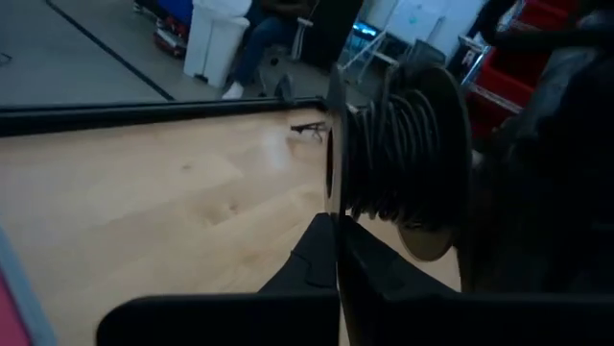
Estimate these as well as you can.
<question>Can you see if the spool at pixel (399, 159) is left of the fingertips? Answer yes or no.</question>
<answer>no</answer>
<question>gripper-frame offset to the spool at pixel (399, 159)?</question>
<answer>22 mm to the right; 24 mm up; 8 mm forward</answer>
